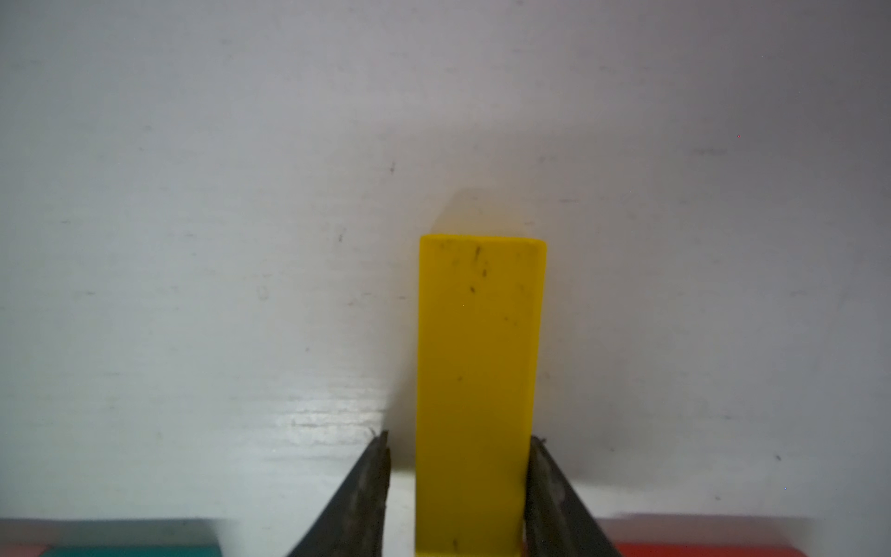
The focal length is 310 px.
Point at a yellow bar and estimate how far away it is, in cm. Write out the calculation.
Position in the image: (481, 273)
Opposite edges: (417, 394), (532, 398)
Apparent span = √((532 − 417)² + (398 − 394)²) = 115 px
Real span ≈ 2.9 cm
Distance = focal length × real span / apparent span = 310 × 2.9 / 115 = 7.8 cm
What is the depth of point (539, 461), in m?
0.08
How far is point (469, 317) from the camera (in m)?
0.07
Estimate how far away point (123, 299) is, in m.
0.09
